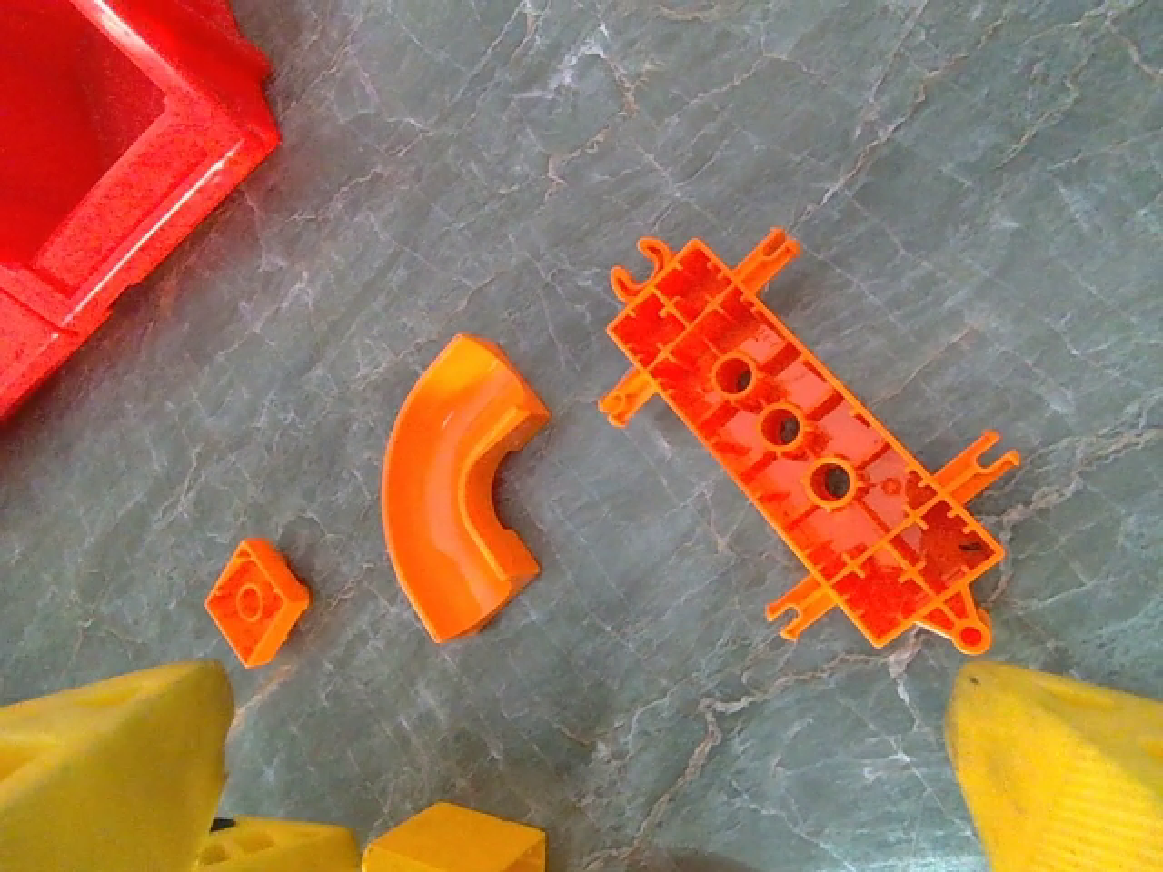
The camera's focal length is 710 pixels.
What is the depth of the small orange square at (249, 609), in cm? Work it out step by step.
True size ~ 3.5 cm
Edges: (227, 640), (286, 562)
Size in the image = sqrt((286 - 227)**2 + (640 - 562)**2) = 98 px
Depth = focal length * true size / size in the image = 710 * 3.5 / 98 = 25.4 cm
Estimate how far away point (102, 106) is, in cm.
33.3
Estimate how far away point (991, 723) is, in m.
0.085
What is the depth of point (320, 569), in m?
0.249
